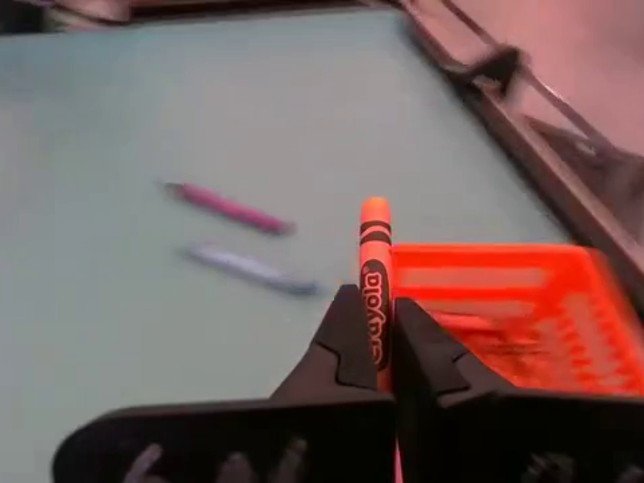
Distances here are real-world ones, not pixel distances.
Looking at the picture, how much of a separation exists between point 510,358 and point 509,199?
129 mm

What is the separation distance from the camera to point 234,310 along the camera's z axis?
0.245m

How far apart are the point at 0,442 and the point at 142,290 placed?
0.092 m

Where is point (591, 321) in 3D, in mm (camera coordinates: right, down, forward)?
(130, 39, 203)

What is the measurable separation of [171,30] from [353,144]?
23.5 cm

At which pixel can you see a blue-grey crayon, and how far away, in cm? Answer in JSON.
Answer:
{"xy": [251, 269], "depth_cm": 26.2}

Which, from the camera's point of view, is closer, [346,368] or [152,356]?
[346,368]

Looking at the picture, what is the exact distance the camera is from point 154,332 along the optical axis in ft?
0.773

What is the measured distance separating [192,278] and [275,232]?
0.191 ft

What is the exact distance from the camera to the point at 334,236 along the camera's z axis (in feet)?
0.919

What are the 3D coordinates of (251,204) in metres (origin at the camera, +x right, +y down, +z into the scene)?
(-0.047, -0.025, 0.295)

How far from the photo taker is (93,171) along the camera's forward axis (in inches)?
12.21

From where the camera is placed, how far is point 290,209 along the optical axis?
0.293 m

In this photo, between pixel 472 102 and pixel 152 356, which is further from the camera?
pixel 472 102

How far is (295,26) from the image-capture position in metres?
0.445

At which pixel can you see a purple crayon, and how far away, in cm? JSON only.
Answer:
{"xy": [227, 208], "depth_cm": 28.8}

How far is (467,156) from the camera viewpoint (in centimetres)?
33.3

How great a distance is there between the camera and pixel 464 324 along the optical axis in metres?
0.224

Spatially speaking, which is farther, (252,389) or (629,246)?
(629,246)

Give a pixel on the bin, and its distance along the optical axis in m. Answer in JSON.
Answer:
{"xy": [535, 315], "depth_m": 0.225}

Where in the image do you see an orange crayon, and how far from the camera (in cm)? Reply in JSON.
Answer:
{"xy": [373, 248], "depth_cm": 10.8}
